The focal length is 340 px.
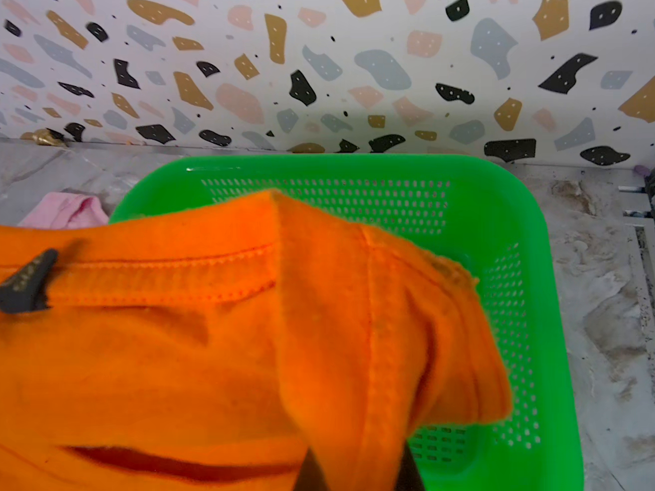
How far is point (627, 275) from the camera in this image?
29.1 cm

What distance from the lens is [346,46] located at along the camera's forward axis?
0.320 meters

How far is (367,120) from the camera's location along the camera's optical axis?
39.1cm

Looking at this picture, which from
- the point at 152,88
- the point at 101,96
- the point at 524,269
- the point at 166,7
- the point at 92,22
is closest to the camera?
the point at 524,269

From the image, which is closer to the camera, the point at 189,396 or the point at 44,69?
the point at 189,396

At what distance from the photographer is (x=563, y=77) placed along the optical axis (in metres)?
0.286

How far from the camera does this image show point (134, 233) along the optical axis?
0.375 feet

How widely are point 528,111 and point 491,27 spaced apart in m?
0.099

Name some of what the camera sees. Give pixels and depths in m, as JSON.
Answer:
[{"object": "shirt", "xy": [122, 374], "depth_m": 0.109}]

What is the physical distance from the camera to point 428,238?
33.5 centimetres

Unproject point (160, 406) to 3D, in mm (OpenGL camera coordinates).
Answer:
(-48, -44, -106)

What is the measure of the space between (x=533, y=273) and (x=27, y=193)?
66.1 centimetres

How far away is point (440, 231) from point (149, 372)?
0.279 metres

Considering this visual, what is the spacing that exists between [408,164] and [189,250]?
0.218 metres

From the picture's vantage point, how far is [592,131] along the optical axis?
32.3 centimetres

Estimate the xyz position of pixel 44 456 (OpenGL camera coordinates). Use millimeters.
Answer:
(-93, -65, -124)

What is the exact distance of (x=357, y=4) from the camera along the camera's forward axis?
0.284m

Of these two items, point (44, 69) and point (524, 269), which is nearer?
point (524, 269)
